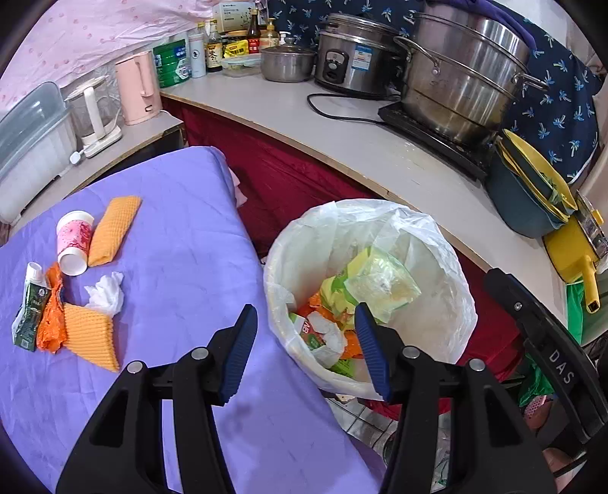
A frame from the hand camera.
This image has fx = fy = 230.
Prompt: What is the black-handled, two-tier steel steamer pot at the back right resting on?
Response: A flat black cooktop

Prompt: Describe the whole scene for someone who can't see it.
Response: Two black gripper fingers reach over a table with a purple cover, where a paper cup, orange cloth-like pieces, a crumpled white tissue and wrappers lie on the left. Beside the table is a white-lined bin with rubbish in it. Behind are counters holding cookware, bottles, a pink kettle and stacked basins.

Prompt: How far from the camera would you say the purple tabletop located at x=198, y=243 is?
Response: 28.9 cm.

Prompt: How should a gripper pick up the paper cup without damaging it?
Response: Grip it lightly around its sides, because paper cups crush easily.

